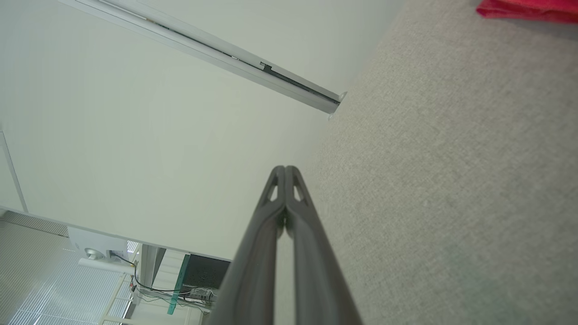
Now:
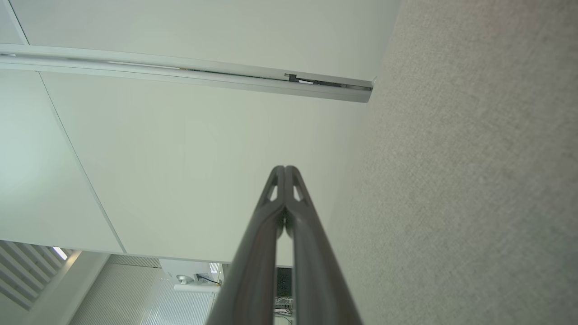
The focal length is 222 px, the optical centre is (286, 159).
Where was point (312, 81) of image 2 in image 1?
[285, 78]
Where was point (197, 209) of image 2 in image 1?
[127, 180]
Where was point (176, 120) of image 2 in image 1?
[127, 74]
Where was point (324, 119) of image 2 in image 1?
[288, 119]
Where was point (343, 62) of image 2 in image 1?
[319, 69]
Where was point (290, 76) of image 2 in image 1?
[265, 66]
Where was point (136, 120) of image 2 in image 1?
[77, 61]
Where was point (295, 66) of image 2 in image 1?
[274, 57]
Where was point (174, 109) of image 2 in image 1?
[128, 61]
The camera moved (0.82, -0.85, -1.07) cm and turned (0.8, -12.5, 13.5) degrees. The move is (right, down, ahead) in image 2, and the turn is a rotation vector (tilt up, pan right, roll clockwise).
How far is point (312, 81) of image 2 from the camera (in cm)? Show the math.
In image 1: (285, 78)
Lens distortion: small
With the camera's turn undone = (285, 78) rotated by (-0.8, 12.5, -13.5) degrees = (315, 77)
Parallax in y = 77 - 81 = -4 px, too small to triangulate
Estimated depth ≈ 66.0 cm
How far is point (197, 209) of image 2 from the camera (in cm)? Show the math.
In image 1: (127, 180)
Lens distortion: small
With the camera's turn undone = (127, 180) rotated by (-0.8, 12.5, -13.5) degrees = (199, 208)
Parallax in x = 199 - 197 = 2 px, too small to triangulate
Estimated depth ≈ 95.5 cm
